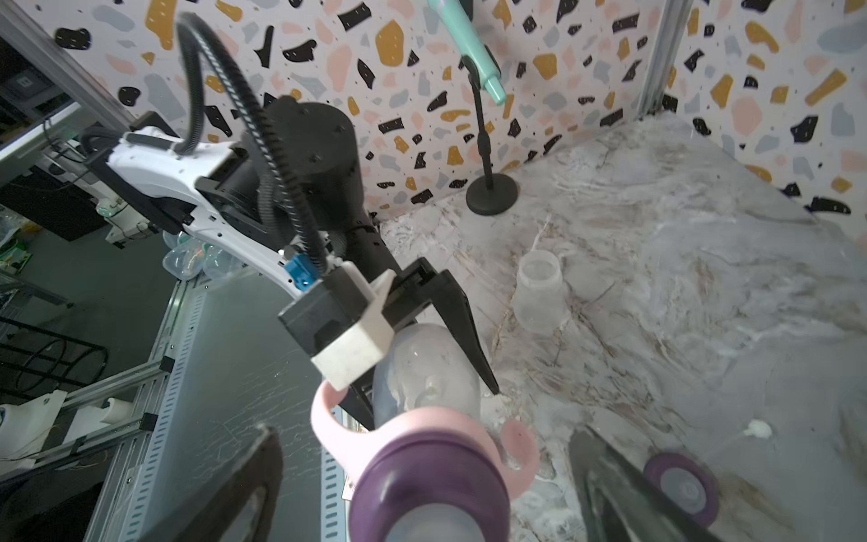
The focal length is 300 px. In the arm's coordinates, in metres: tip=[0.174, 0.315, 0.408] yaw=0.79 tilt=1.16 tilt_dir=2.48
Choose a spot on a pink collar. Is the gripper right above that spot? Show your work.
Pink collar: pixel (421, 422)
Spot straight below the gripper: (445, 457)
Error right in the picture ~ -0.011 m
Error up in the picture ~ 0.012 m
Picture right, in the arm's axes = (cos(yaw), sin(yaw)) = (cos(0.79), sin(0.79)) = (0.704, 0.710)
Picture up, in the arm's axes = (-sin(yaw), cos(yaw)) = (-0.710, 0.704)
Move = error right * picture right + error up * picture up = -0.011 * (0.704, 0.710) + 0.012 * (-0.710, 0.704) = (-0.016, 0.001) m
Target = tip + move = (0.174, 0.315) + (-0.016, 0.001) = (0.158, 0.316) m
Distance to move = sqrt((-0.016)**2 + 0.001**2) = 0.016 m
Lined up (within 0.02 m)? 0.016 < 0.02, so yes
